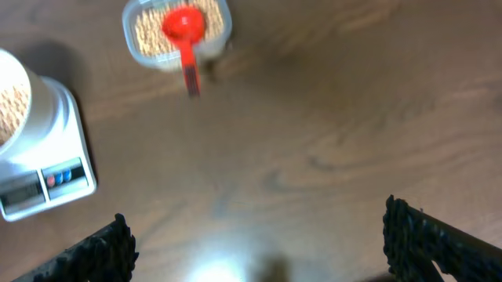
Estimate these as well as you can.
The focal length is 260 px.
<question>How far is the scoop at [183, 24] from the end of the gripper fingers? Roughly is fine.</question>
<answer>The fingertips are 39 cm from the scoop at [183, 24].</answer>
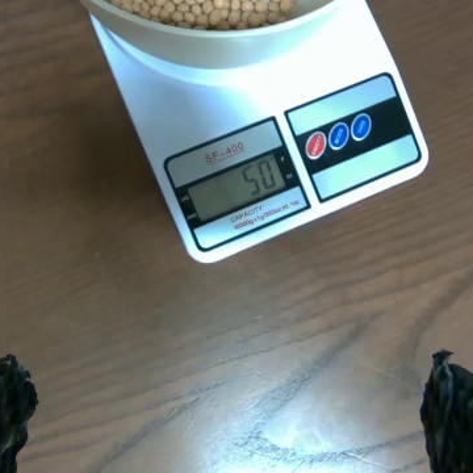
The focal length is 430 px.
<question>How far is the scale at [281, 137] from the end of the gripper fingers? Roughly is fine.</question>
<answer>The fingertips are 17 cm from the scale at [281, 137].</answer>
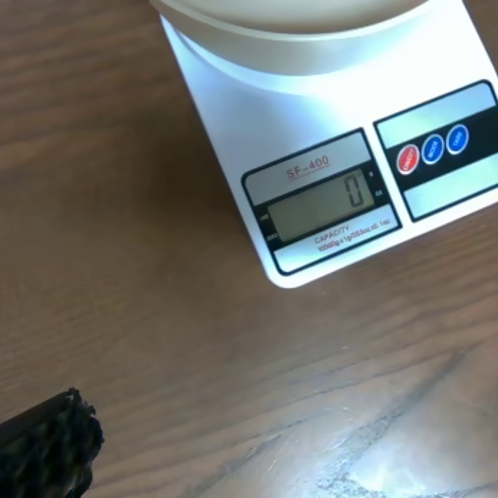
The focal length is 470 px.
<question>How far is the scale at [370, 150] from the end of the gripper fingers? Roughly is fine.</question>
<answer>The fingertips are 17 cm from the scale at [370, 150].</answer>
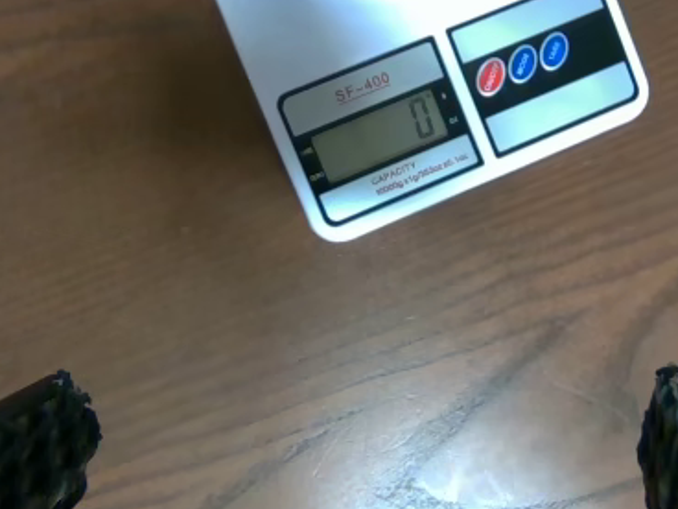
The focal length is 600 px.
<question>How far is the scale at [443, 65] from the end of the gripper fingers? Roughly is fine.</question>
<answer>The fingertips are 17 cm from the scale at [443, 65].</answer>
